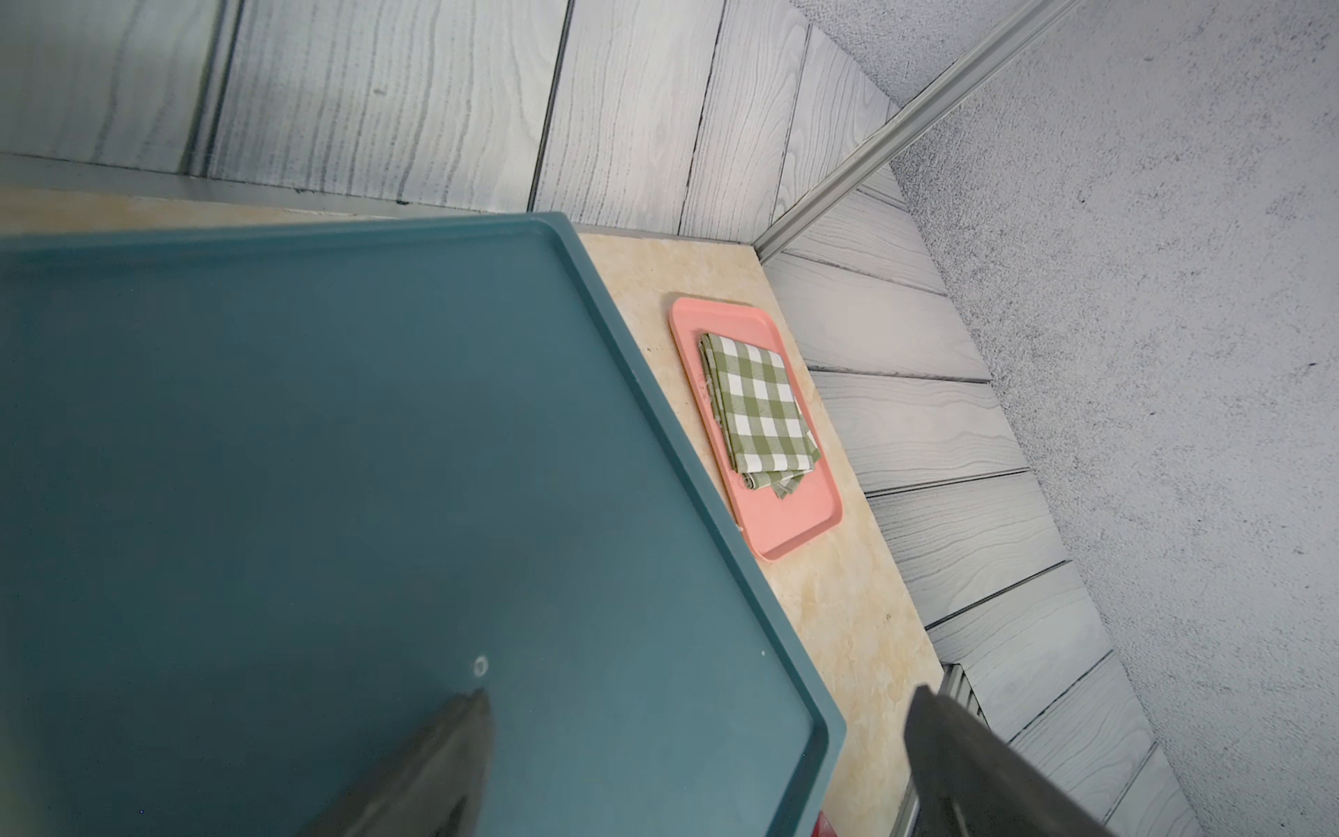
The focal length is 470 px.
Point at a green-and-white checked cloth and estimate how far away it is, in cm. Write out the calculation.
Location: (764, 428)
Endpoints: (727, 337), (789, 493)
Apparent span = √((789 - 727)² + (493 - 337)²) = 168 px
Real span ≈ 19.4 cm
Distance = focal length × real span / apparent span = 470 × 19.4 / 168 = 54.3 cm
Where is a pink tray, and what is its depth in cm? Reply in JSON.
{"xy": [778, 524], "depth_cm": 55.1}
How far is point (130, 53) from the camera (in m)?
0.224
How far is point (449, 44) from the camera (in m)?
0.301
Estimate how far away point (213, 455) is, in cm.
8.7
